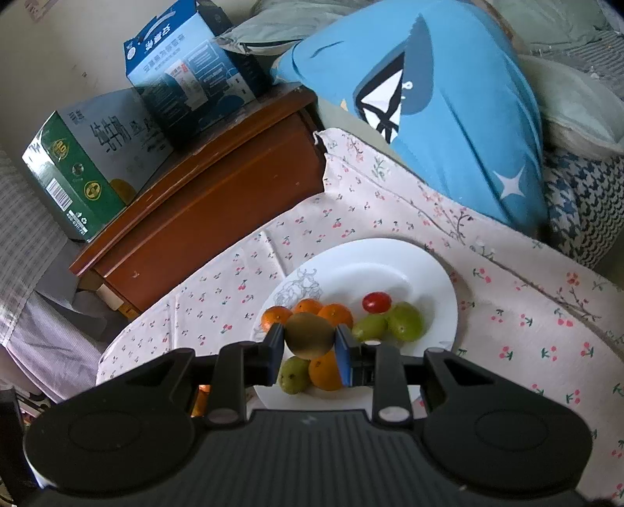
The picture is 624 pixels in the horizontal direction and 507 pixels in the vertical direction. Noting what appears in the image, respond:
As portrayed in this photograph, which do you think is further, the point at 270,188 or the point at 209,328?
the point at 270,188

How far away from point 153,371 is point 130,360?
447 mm

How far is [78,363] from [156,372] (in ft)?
2.462

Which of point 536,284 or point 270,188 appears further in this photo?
point 270,188

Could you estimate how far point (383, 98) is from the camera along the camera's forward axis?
0.195m

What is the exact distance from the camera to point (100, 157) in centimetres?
33.7

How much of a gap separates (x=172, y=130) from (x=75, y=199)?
0.318 m

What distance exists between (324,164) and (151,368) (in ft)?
1.379

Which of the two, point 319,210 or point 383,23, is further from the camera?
point 319,210

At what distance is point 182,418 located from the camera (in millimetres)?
52

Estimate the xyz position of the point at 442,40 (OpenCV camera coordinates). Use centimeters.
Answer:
(7.4, -12.2, 11.2)

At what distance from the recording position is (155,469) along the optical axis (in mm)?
36

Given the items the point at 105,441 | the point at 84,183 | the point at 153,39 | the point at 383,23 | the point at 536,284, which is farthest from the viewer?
the point at 153,39

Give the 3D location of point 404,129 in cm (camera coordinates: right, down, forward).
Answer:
(7.3, -10.0, 19.5)

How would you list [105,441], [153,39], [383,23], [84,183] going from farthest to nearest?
1. [153,39]
2. [84,183]
3. [383,23]
4. [105,441]

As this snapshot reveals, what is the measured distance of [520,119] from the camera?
0.121m

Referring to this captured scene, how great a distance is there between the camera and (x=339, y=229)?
38.1cm

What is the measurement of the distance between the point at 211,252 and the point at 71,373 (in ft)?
1.805

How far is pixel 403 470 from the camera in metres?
0.039

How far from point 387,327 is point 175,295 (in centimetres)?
37.5

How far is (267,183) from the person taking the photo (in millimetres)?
434

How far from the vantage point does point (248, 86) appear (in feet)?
1.618

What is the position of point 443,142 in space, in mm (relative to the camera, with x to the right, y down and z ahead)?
(89, -78, 164)
